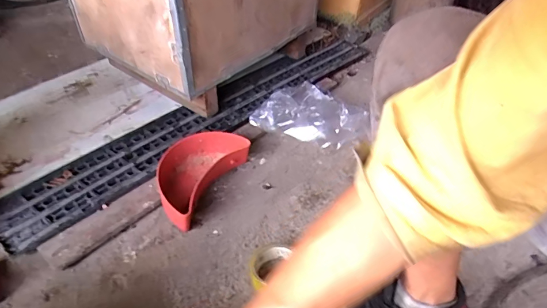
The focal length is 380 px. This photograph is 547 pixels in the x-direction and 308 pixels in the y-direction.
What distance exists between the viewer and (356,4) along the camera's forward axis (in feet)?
4.833

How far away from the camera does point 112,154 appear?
0.960m

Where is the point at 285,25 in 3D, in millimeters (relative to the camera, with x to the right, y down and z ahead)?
(37, -381, 1139)

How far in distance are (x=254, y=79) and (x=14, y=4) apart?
4.633 feet

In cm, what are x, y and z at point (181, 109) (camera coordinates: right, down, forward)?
(-26.1, -12.7, 108.8)

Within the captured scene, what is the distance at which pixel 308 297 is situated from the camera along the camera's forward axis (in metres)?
0.294

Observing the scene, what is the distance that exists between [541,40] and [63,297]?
2.620 ft

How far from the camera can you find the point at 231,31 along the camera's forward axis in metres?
0.963

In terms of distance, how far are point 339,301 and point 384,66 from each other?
0.726 feet

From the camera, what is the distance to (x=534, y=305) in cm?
65.8

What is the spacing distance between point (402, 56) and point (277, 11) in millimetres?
796

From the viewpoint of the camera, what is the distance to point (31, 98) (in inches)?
44.57

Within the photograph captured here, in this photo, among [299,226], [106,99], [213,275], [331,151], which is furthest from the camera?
[106,99]

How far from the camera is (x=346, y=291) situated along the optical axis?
296 millimetres

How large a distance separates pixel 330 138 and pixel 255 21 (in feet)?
1.221

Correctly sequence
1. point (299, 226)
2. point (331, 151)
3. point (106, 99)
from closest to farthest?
point (299, 226) < point (331, 151) < point (106, 99)

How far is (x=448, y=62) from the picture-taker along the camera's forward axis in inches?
12.78

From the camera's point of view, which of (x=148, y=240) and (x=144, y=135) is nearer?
(x=148, y=240)

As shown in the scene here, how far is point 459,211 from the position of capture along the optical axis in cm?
28.1

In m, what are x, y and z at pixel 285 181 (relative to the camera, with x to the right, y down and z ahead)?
(0.030, 0.067, 0.935)

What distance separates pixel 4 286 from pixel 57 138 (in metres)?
0.402

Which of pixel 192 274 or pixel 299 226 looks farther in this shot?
pixel 299 226

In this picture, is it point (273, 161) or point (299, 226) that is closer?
point (299, 226)
